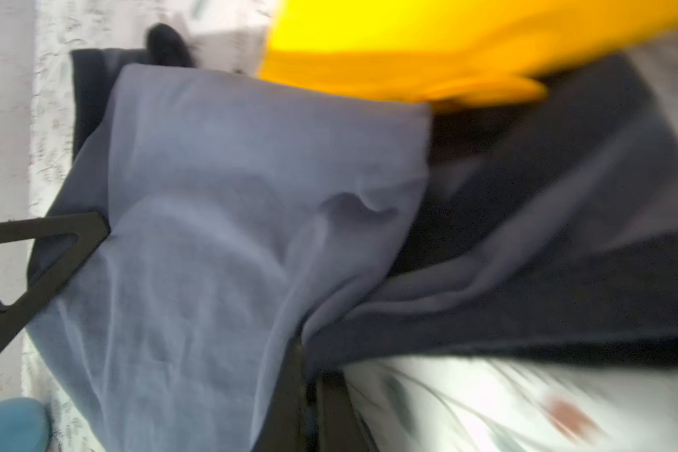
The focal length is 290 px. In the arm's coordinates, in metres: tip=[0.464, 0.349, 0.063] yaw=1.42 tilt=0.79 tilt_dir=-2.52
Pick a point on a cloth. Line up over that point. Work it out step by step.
Cloth: at (405, 21)
Where the gripper would land: (366, 321)
Offset right in the picture ≈ 0.026 m
Offset up in the picture ≈ 0.111 m
Picture right, in the arm's axes = (cos(yaw), sin(yaw)) = (cos(1.42), sin(1.42)) = (0.150, 0.989)
Picture up, in the arm's axes = (-sin(yaw), cos(yaw)) = (-0.989, 0.150)
Move = offset right × picture right + offset up × picture up = 0.026 × (0.150, 0.989) + 0.111 × (-0.989, 0.150) = (-0.106, 0.042) m
Goal = tip + move = (0.464, 0.349) + (-0.106, 0.042) = (0.358, 0.391) m
Length of the move = √((-0.106)² + 0.042²) = 0.114 m
Lined up before the move (within 0.02 m)? 0.114 ≥ 0.02, so no
